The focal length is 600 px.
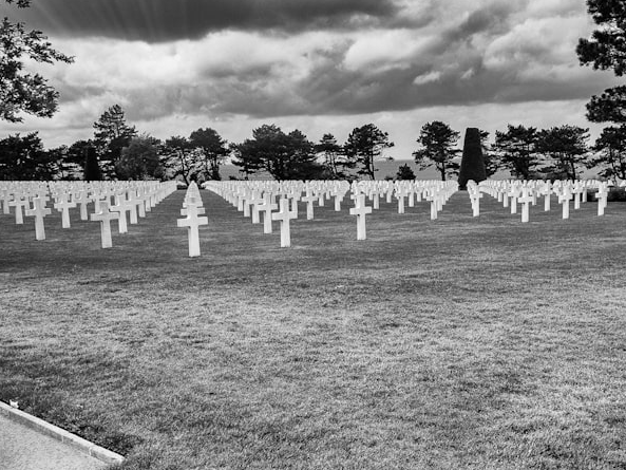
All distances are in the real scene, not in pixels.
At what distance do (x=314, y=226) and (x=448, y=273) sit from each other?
9.20 m

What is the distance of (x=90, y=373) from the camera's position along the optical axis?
16.2ft

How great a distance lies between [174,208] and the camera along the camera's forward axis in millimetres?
28945

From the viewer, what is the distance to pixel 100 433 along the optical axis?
12.4ft

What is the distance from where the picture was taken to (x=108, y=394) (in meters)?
4.46

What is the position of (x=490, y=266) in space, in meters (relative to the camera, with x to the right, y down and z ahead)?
(2.90, 0.51, 9.80)

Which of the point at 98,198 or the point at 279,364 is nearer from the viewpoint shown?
the point at 279,364

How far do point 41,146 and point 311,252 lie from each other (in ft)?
227

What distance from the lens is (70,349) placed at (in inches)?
223

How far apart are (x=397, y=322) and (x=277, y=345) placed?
4.61 ft

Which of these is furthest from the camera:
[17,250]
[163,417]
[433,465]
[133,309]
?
[17,250]

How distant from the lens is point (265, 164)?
7839 cm

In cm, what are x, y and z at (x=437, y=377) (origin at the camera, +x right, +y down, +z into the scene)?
(94, 107, 456)

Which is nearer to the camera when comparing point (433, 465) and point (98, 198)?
point (433, 465)

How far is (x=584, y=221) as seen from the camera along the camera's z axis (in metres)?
18.7

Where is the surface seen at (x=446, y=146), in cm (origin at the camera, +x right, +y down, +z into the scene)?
(1605, -1071, 7190)

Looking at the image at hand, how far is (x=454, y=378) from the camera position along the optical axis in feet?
14.9

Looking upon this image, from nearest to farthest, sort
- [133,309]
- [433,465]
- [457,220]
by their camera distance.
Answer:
[433,465], [133,309], [457,220]

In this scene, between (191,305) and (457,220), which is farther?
(457,220)

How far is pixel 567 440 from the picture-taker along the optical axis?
348cm

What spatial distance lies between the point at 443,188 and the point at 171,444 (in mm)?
31789

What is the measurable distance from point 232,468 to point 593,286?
623 cm

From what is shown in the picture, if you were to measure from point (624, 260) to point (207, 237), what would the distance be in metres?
9.69
